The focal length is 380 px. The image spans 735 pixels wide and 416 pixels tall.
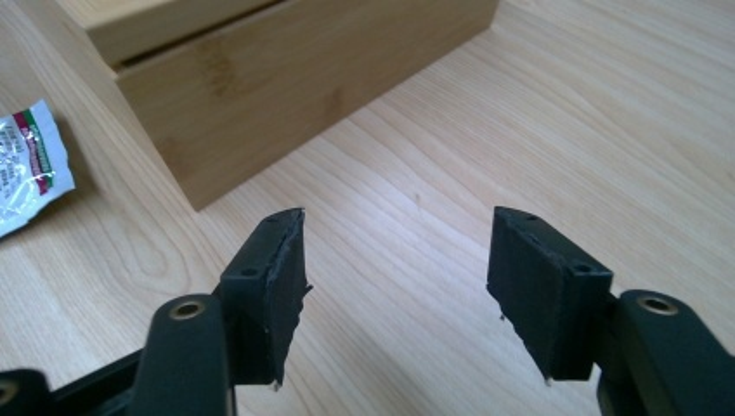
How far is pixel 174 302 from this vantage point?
0.066m

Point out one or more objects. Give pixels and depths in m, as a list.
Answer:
- packet (26,170): 0.168 m
- box (286,78): 0.158 m

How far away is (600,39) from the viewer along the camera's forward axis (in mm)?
261

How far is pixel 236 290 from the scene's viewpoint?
0.220 ft

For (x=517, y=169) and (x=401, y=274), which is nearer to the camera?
(x=401, y=274)

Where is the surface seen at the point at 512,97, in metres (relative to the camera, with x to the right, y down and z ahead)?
(0.087, -0.066, 0.223)

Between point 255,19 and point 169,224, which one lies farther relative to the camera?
point 169,224

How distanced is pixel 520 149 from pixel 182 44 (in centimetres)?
16.5

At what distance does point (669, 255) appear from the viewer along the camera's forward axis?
17.1 cm

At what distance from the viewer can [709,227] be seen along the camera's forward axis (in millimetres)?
180

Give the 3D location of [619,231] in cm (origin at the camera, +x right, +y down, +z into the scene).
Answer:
(12.0, 1.1, 17.7)

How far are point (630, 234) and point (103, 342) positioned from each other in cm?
22.9

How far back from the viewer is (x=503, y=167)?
0.194 meters

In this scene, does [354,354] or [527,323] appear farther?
[354,354]

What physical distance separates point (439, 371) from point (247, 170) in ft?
0.394

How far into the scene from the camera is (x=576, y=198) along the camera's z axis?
0.186m

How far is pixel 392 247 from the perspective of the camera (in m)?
0.166

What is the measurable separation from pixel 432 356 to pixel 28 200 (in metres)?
0.181
